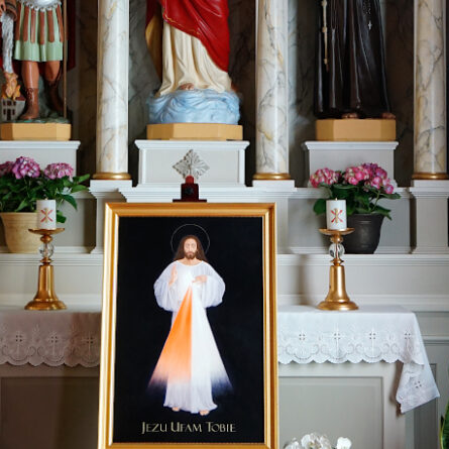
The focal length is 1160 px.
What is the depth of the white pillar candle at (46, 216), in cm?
601.2
